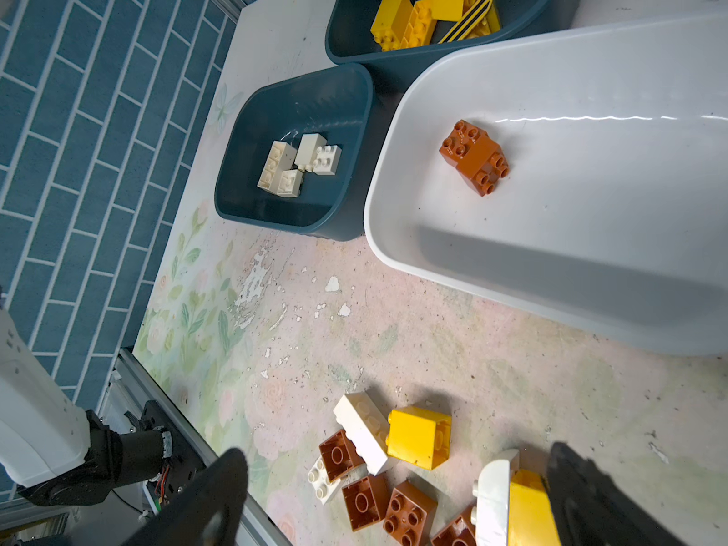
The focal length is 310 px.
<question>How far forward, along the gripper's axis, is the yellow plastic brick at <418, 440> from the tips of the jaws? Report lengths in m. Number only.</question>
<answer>0.09</answer>
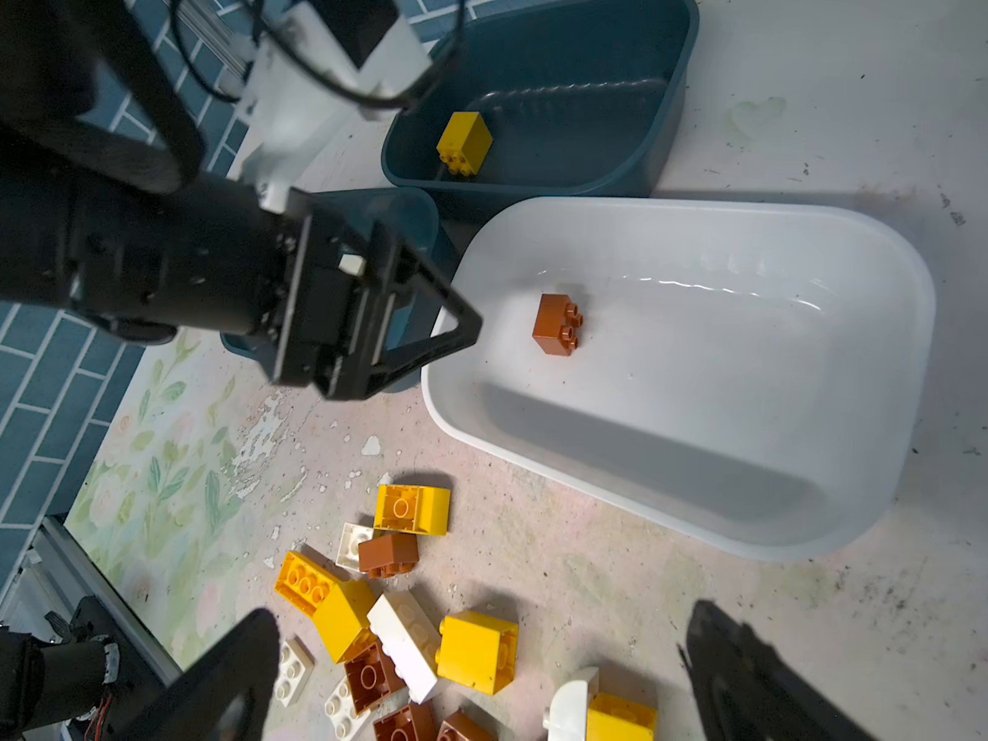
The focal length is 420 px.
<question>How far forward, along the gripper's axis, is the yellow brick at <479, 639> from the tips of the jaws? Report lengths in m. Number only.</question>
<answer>0.10</answer>
